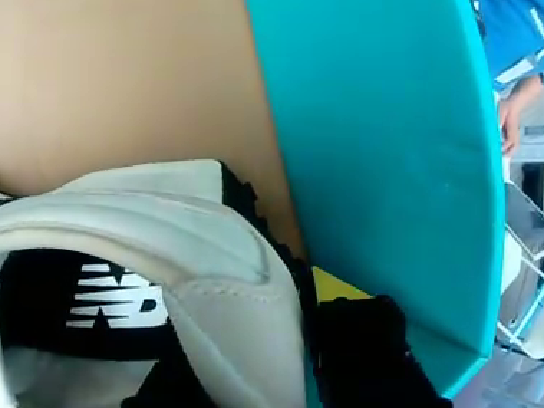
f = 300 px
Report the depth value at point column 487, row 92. It's 6.5 centimeters away.
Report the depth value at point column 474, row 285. It's 8.6 centimeters away.
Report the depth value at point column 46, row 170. It's 13.4 centimeters away.
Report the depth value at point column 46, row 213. It's 7.6 centimeters away.
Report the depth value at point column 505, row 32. It's 41.4 centimeters away.
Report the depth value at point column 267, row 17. It's 14.5 centimeters away.
